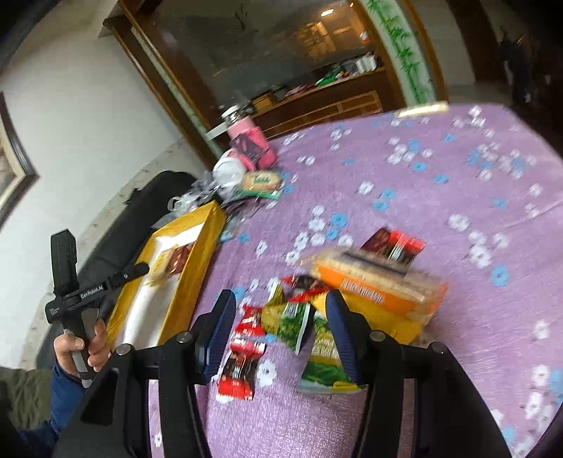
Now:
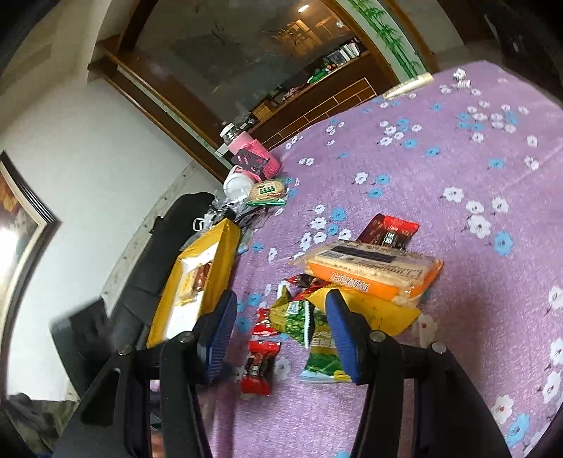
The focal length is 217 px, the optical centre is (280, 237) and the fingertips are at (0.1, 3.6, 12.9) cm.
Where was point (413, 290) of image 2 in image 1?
[428, 308]
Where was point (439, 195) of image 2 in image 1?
[444, 221]
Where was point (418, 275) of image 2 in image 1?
[432, 294]
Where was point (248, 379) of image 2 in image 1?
[228, 381]
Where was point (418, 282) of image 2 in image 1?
[432, 300]
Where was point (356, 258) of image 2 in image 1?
[369, 268]
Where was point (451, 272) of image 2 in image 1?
[452, 294]
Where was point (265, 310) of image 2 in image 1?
[252, 307]
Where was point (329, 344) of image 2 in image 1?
[331, 354]
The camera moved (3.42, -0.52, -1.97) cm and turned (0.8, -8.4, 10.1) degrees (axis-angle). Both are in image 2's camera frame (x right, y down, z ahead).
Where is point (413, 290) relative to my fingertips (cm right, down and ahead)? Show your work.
Same point in image 1: (428, 308)
Lens distortion: too large to triangulate
Depth: about 11.6 cm
Right of the camera: about 8.4 cm
Down from the camera: about 3.4 cm
From the fingertips = (right, down, depth) - fingertips = (8.4, 3.4, 11.6) - (0.1, 3.6, 12.9) = (8.3, -0.2, -1.3) cm
Would the fingertips close on that exact spot? no
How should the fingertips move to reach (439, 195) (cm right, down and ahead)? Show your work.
Same point in image 1: (444, 221)
Lens distortion: too large to triangulate
Depth: about 18.4 cm
Right of the camera: about 17.1 cm
Down from the camera: about -4.5 cm
From the fingertips = (right, down, depth) - fingertips = (17.1, -4.5, 18.4) - (0.1, 3.6, 12.9) = (17.0, -8.1, 5.5) cm
Would the fingertips close on that exact spot? no
